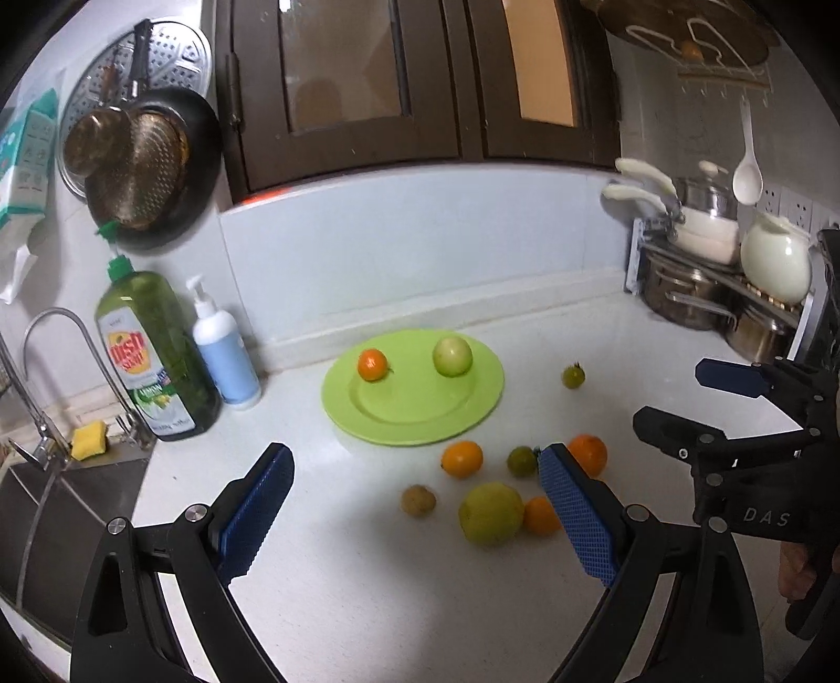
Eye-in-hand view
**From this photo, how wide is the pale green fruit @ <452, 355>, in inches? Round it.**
2 inches.

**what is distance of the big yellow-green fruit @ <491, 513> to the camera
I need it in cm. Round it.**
21 centimetres.

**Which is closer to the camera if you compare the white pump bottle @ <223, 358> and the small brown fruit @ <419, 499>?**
The small brown fruit.

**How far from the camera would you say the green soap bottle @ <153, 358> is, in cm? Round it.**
28 centimetres.

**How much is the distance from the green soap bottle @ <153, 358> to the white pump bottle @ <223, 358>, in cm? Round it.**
9 centimetres.

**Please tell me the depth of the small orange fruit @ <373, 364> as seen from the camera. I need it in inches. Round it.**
15 inches.

